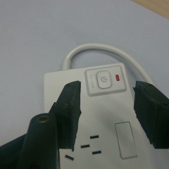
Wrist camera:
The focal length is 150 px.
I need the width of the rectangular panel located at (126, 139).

0.013 m

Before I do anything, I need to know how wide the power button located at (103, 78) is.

0.013 m

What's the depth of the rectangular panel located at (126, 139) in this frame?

0.131 m

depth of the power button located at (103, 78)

0.151 m

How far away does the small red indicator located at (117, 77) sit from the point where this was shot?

0.152 m

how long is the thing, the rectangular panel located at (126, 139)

0.029 m

